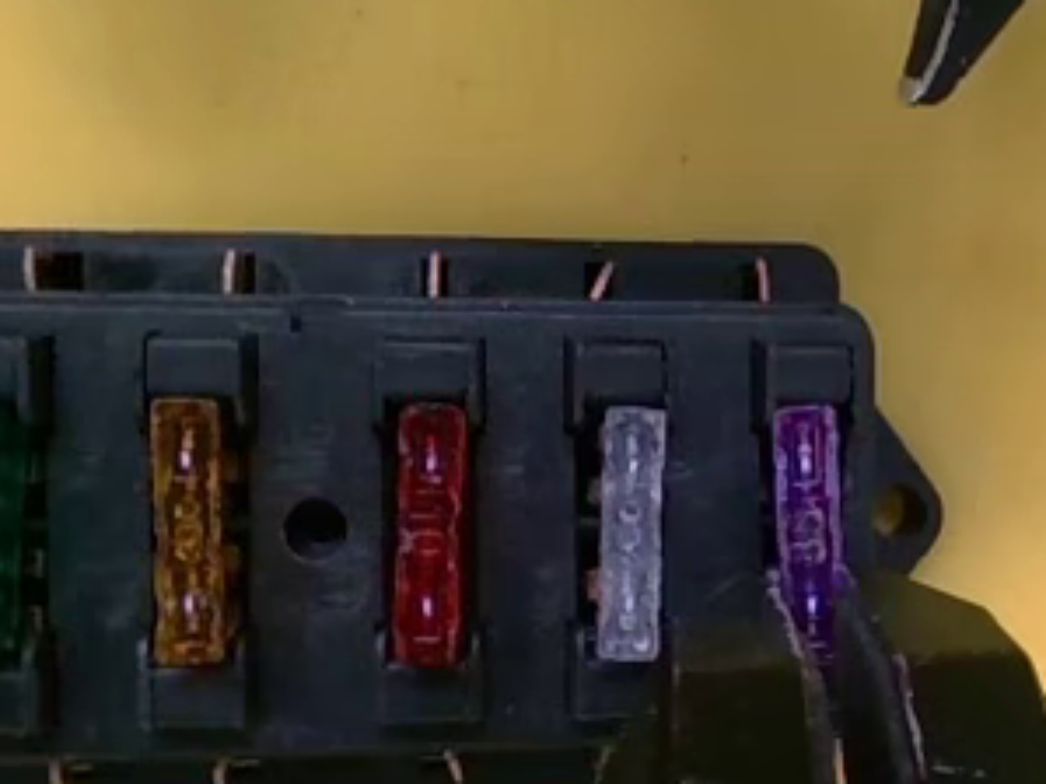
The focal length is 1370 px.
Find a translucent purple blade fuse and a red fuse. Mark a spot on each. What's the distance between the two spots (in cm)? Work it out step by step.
Translucent purple blade fuse: pixel (634, 432), depth ≈ 11.2 cm
Red fuse: pixel (432, 432), depth ≈ 11.3 cm
Difference in the image plane ≈ 1.7 cm
Depth difference = 11.3 - 11.2 = 0.1 cm
Total distance = √(difference in the image plane² + depth difference²) = √(1.7² + 0.1²) = 1.7 cm
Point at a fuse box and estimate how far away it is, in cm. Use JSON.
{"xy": [57, 519], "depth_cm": 11.1}
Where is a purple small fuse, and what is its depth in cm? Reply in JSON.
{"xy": [806, 432], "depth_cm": 11.4}
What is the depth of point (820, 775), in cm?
7.0
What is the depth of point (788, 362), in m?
0.114
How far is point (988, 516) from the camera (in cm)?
13.5
